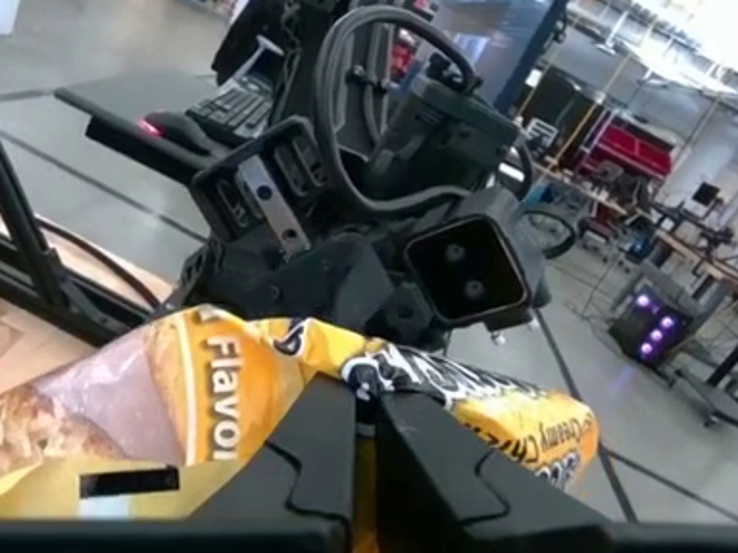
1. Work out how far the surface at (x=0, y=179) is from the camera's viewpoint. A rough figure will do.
Approximately 53cm
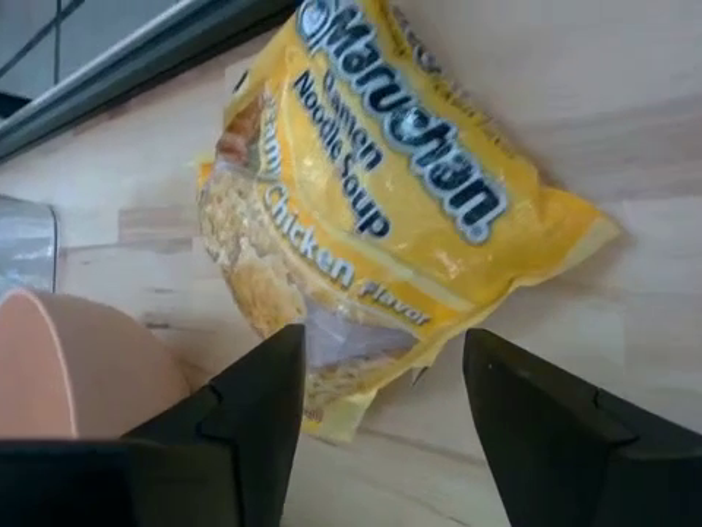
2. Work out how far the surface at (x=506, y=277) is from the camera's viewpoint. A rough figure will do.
Approximately 12cm
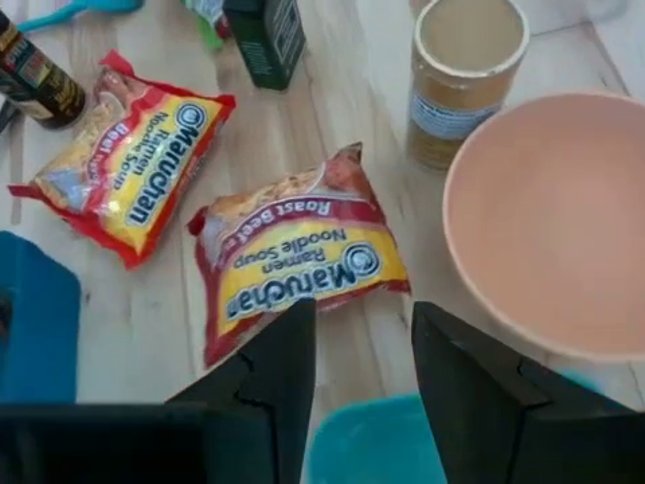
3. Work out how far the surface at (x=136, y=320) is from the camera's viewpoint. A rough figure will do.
Approximately 32cm
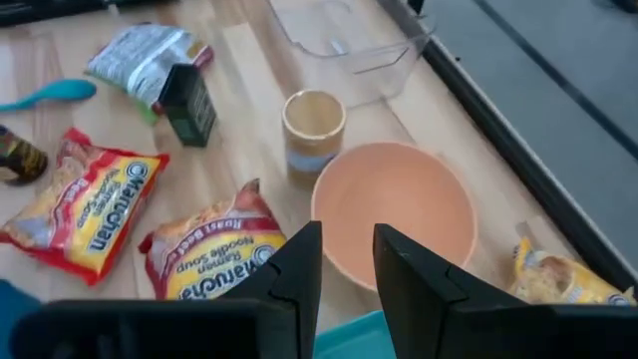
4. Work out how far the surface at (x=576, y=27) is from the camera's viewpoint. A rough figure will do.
Approximately 200cm
